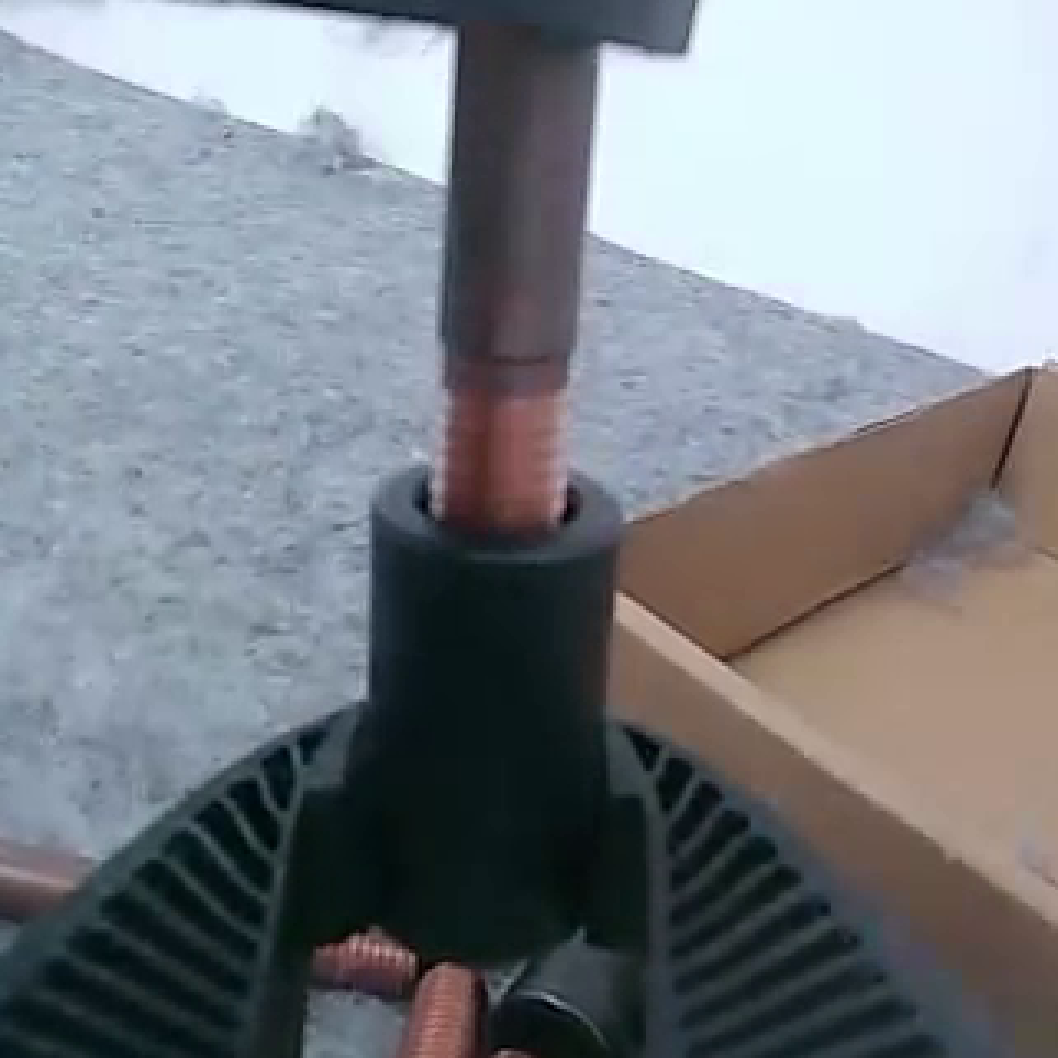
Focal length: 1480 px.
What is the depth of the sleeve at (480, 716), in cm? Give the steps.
Physical span ≈ 1.8 cm
Opposite edges: (365, 702), (604, 733)
Span in pixels = √((604 - 365)² + (733 - 702)²) = 241 px
Distance = focal length × physical span / span in pixels = 1480 × 1.8 / 241 = 11.1 cm
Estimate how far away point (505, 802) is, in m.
0.111
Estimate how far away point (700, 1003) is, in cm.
9.1
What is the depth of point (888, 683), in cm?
29.8
